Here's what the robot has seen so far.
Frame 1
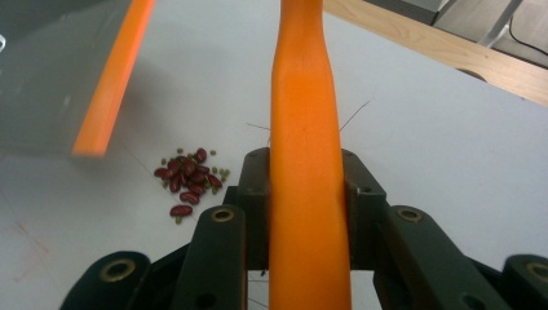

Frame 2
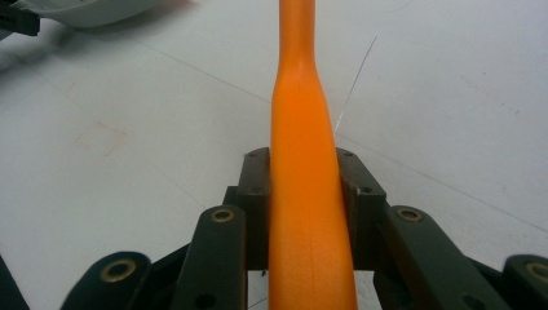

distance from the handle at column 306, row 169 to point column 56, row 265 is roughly 18.9cm
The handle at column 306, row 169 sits 8.8cm from the camera.
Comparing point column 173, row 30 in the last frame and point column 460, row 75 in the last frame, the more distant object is point column 173, row 30 in the last frame.
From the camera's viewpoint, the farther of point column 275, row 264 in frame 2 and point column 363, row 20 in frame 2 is point column 363, row 20 in frame 2.
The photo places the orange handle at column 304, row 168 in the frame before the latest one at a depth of 8.8cm.
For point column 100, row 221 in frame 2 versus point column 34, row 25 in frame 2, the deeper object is point column 34, row 25 in frame 2.
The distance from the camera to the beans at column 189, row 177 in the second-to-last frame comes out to 22.2cm.
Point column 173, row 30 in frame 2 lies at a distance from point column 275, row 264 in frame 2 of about 29.7cm.
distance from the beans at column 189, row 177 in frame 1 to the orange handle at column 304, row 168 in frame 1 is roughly 15.4cm
